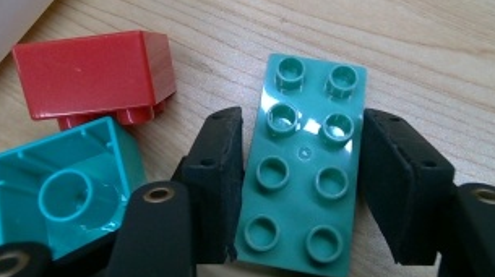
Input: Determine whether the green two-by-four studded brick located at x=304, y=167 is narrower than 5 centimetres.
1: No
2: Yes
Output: 2: Yes
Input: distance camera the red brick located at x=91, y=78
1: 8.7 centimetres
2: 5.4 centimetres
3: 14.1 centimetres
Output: 1: 8.7 centimetres
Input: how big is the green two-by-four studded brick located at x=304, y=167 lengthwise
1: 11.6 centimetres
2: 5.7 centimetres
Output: 2: 5.7 centimetres
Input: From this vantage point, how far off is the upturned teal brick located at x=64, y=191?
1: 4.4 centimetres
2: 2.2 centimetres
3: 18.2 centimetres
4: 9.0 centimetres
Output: 4: 9.0 centimetres
